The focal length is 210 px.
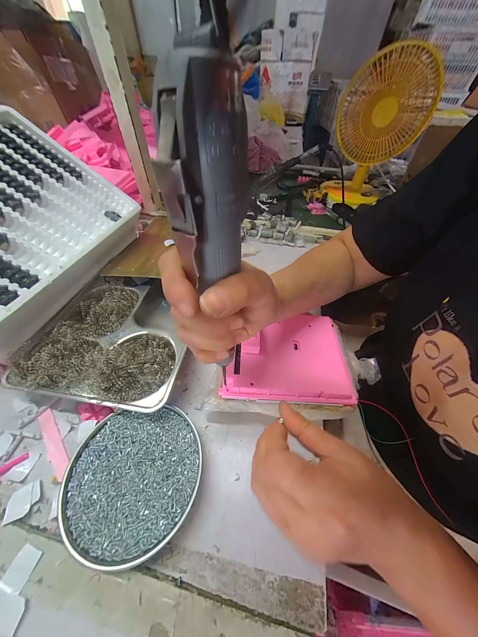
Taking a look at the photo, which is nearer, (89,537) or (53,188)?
(89,537)

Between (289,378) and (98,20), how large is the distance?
2.110 ft

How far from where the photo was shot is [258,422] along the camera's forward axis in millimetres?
270

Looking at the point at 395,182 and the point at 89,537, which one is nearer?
the point at 89,537

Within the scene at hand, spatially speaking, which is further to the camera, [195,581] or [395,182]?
[395,182]

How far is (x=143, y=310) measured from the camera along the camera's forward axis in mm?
360

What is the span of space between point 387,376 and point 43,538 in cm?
44.8

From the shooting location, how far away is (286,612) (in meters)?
0.18

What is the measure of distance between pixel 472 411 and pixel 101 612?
340mm

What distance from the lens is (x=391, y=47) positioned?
1.467 ft

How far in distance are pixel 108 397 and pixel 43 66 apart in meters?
1.00

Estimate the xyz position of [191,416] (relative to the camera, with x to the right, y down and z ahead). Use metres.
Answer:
(-0.063, 0.129, 0.274)

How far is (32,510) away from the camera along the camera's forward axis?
21.3cm

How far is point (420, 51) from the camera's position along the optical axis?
17.56 inches

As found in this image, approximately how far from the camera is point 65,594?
0.18 metres

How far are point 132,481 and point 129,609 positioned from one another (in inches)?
3.40

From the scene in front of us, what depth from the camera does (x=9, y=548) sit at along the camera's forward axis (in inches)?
7.58

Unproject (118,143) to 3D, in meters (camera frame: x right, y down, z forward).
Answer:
(-0.451, -0.660, 0.786)

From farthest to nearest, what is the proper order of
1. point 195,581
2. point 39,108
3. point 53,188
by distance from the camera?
point 39,108
point 53,188
point 195,581

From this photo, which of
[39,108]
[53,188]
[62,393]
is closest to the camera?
[62,393]

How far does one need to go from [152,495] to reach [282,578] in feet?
0.47

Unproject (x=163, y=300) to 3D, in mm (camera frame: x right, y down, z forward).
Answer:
(-144, -34, 397)

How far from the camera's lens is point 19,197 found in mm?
322
